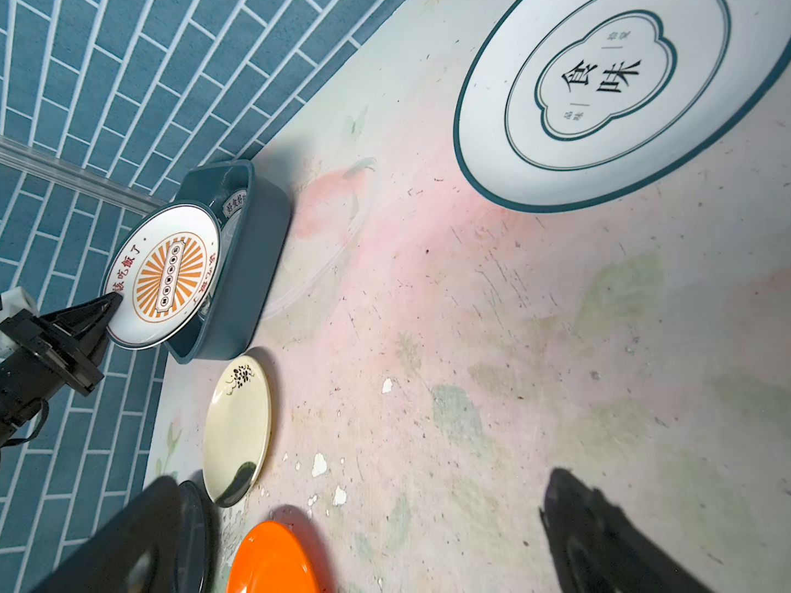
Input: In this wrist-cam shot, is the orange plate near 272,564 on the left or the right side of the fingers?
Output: Confirmed: left.
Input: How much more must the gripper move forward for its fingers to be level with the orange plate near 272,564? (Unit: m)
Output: Roughly 0.127 m.
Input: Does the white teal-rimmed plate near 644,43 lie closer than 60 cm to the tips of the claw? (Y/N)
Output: Y
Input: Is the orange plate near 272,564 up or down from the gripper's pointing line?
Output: Shift down.
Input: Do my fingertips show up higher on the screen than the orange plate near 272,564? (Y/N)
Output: Y.
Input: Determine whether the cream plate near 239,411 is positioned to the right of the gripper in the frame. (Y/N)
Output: N
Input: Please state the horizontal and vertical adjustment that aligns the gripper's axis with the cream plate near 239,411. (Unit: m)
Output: Move the gripper 0.138 m left and 0.253 m down.
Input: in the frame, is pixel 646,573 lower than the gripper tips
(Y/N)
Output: Y.
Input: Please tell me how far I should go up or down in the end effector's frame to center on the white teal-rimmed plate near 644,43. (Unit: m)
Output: You'd move 0.106 m up.
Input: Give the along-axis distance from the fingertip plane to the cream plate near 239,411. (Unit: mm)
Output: It's 278 mm.
